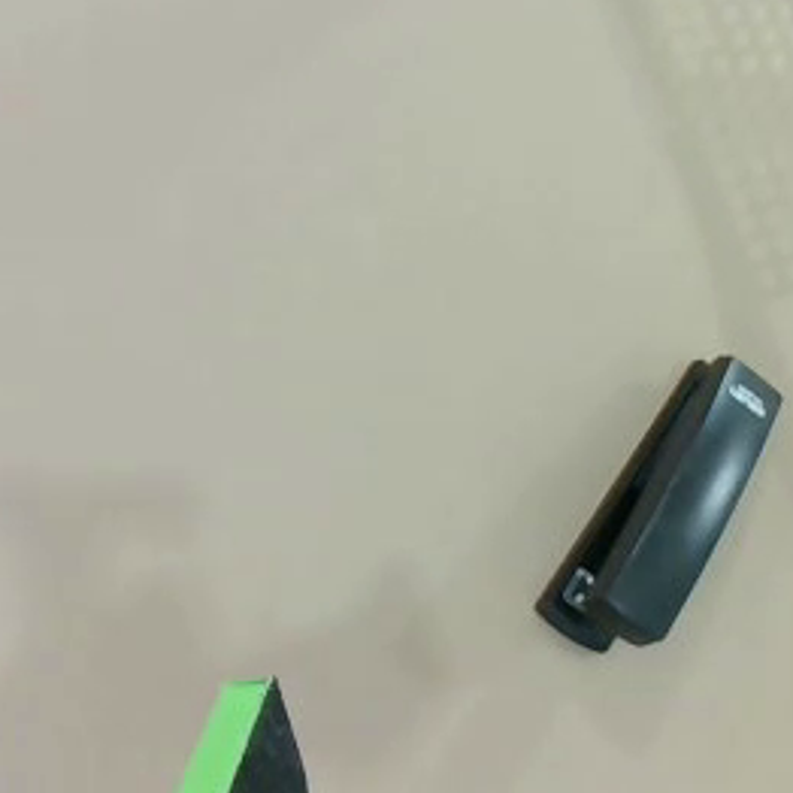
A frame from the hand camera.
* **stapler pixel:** column 664, row 506
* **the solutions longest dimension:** not in frame
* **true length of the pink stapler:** not visible
